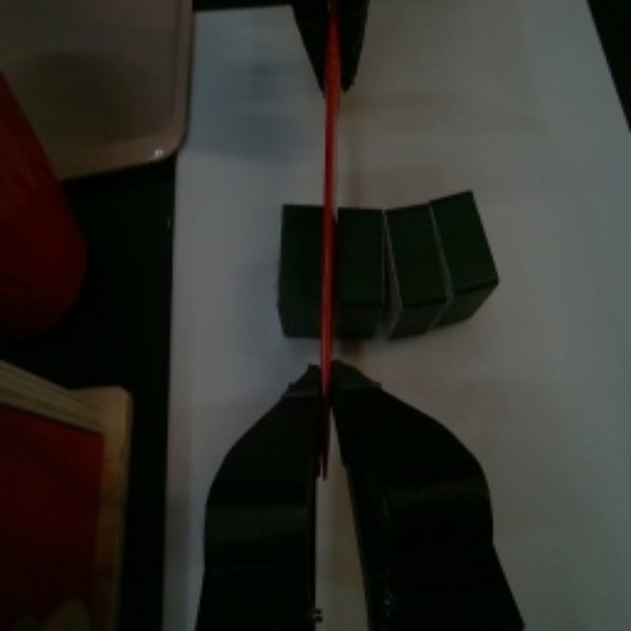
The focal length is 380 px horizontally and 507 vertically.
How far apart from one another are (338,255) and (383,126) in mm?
98

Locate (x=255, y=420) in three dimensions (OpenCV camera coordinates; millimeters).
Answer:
(-30, 36, 189)

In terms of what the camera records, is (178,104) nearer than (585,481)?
No

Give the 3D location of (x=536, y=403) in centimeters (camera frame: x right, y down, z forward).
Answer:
(11.1, 3.0, 19.0)

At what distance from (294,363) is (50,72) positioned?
0.223 m

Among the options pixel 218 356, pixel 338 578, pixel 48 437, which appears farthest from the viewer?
pixel 218 356

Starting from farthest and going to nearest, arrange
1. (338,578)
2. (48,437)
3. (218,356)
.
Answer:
(218,356) > (338,578) > (48,437)

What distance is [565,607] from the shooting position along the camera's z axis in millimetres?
168

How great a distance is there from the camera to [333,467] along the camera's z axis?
0.182 m

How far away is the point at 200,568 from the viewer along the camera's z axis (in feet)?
0.565

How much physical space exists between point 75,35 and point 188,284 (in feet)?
0.554

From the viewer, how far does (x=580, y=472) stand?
0.597ft

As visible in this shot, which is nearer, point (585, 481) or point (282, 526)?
point (282, 526)

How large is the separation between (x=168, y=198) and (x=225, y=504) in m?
0.184

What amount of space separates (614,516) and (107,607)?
23.2cm

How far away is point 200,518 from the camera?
0.178 meters

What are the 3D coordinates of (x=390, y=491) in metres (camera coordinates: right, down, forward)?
(0.014, 0.024, 0.072)

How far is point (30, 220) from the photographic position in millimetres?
162

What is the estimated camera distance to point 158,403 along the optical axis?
0.631ft

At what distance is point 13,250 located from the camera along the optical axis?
157 millimetres

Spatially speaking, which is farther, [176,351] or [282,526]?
[176,351]

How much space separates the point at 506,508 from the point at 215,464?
14.0 centimetres

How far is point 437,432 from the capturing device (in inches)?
3.40
